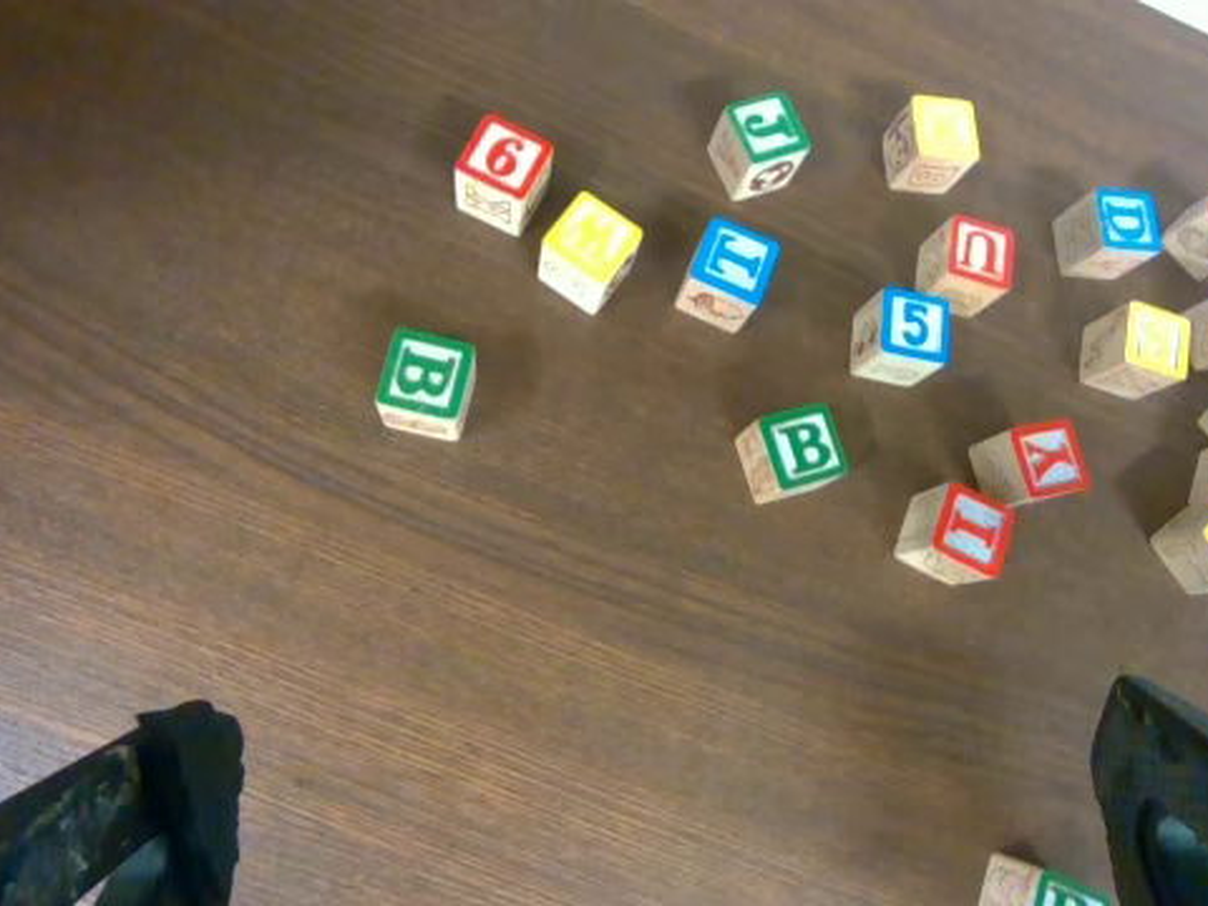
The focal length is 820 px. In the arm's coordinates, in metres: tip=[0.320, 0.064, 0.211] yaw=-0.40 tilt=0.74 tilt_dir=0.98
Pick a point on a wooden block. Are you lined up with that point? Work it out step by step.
Wooden block: pixel (426, 381)
Going straight down, the gripper lands at: (539, 700)
Offset right in the picture ≈ -0.047 m
Offset up in the picture ≈ 0.111 m
Picture right, in the arm's axes = (cos(yaw), sin(yaw)) = (cos(-0.40), sin(-0.40)) = (0.921, -0.389)
Picture up, in the arm's axes = (-sin(yaw), cos(yaw)) = (0.389, 0.921)
Move = offset right * picture right + offset up * picture up = -0.047 * (0.921, -0.389) + 0.111 * (0.389, 0.921) = (0.000, 0.121) m
Goal = tip + move = (0.320, 0.064) + (0.000, 0.121) = (0.320, 0.185) m
Length of the move = sqrt(0.000^2 + 0.121^2) = 0.121 m
Lined up (within 0.02 m)? 0.121 >= 0.02, so no
